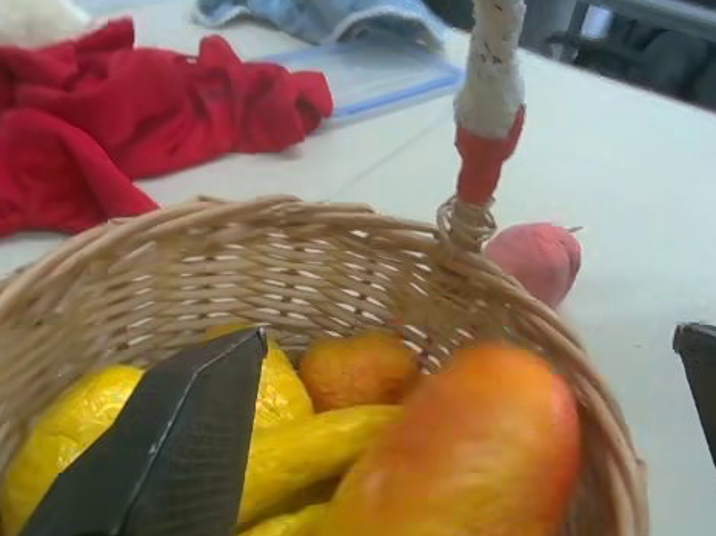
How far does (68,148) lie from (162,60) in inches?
5.15

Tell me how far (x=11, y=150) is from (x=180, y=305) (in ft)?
0.758

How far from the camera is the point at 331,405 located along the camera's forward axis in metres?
0.257

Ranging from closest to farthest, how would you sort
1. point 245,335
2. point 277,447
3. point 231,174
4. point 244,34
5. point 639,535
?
point 245,335, point 639,535, point 277,447, point 231,174, point 244,34

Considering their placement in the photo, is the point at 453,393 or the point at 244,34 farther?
the point at 244,34

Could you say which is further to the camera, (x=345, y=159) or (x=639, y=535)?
(x=345, y=159)

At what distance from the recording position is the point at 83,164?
1.329 ft

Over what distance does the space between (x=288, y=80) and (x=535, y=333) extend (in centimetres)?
37.8

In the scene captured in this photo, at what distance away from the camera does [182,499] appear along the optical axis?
0.216ft

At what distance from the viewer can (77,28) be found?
24.17 inches

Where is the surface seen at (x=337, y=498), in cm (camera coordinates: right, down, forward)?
(-0.6, 7.0, 18.2)

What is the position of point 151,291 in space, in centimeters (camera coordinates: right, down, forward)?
(-8.4, 1.0, 25.3)

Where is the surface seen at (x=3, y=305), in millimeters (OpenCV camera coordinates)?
(-110, 12, 196)

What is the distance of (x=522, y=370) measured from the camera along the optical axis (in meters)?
0.193

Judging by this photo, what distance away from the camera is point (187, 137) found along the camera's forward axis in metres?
0.506

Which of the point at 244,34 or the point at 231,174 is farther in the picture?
the point at 244,34

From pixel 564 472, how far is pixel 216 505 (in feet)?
0.410

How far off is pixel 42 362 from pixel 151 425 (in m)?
0.176

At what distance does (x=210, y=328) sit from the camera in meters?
0.275

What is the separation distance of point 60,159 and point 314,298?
0.763ft

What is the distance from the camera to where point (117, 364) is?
248 millimetres

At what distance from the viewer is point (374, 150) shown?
1.768 feet

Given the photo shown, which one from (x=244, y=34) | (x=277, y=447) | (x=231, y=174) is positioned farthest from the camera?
(x=244, y=34)
